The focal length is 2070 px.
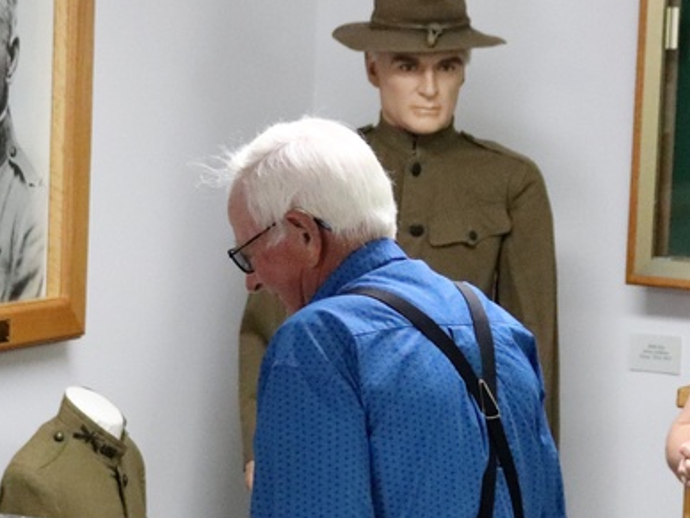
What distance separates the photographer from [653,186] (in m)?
5.21

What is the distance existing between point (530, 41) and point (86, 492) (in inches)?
75.2

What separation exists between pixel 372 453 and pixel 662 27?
2.52 meters

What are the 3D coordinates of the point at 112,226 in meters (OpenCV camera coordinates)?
(-0.52, -0.07, 4.69)

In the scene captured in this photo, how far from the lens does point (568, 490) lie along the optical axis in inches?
214

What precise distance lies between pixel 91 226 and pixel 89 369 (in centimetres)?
31

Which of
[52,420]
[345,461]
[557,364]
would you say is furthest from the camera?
[557,364]

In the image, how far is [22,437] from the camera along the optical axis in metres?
4.38

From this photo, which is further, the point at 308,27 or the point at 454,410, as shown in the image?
the point at 308,27

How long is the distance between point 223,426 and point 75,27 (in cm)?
121

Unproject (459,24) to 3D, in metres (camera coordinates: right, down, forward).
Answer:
(0.28, -0.56, 4.99)

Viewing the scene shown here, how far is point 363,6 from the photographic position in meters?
5.56

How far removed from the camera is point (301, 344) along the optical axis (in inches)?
115

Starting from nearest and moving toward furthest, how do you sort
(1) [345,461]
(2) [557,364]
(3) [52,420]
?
(1) [345,461] < (3) [52,420] < (2) [557,364]

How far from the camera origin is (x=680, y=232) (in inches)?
207

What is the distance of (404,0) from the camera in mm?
4947

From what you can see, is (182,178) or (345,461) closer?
(345,461)

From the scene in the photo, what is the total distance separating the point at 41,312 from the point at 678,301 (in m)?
1.77

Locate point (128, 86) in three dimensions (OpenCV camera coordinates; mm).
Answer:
(-480, -384, 4698)

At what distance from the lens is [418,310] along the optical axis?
301 centimetres

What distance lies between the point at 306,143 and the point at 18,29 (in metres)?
1.27

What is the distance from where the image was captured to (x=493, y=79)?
5.46m

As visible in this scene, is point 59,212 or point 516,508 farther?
point 59,212
